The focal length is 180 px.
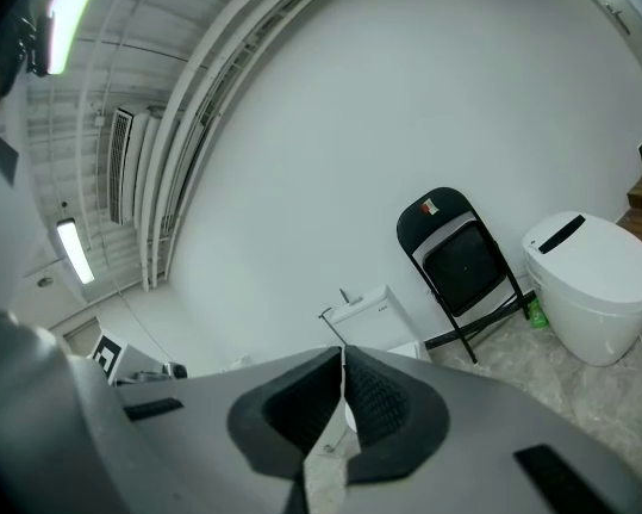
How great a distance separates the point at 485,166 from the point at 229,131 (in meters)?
1.943

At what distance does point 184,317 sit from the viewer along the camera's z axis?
3030 mm

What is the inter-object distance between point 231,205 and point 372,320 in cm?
153.2

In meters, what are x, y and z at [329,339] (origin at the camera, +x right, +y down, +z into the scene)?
(0.066, 0.742, 1.541)

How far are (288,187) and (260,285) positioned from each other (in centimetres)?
96.6

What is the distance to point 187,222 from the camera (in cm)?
203.7

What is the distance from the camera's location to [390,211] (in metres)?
1.010

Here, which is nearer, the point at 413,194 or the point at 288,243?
the point at 413,194

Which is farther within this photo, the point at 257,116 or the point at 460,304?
the point at 257,116

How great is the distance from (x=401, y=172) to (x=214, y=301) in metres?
2.572

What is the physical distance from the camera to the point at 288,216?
133.7cm

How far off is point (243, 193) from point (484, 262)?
1826 mm

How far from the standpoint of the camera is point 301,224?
1308 mm

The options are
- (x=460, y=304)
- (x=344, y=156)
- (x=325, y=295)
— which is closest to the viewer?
(x=460, y=304)

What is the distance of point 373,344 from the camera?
93.0 cm

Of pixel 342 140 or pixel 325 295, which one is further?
pixel 325 295

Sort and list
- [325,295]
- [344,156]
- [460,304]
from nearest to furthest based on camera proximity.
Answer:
[460,304]
[344,156]
[325,295]

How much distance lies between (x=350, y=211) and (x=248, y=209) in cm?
91.1

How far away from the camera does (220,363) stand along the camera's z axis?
9.880 ft

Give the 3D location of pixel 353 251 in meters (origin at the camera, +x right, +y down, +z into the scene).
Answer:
(0.215, -0.041, 1.193)

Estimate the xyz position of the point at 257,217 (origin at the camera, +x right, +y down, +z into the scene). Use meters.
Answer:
(-0.533, -0.329, 1.481)

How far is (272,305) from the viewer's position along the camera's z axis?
1728mm

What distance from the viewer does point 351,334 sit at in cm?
97.4
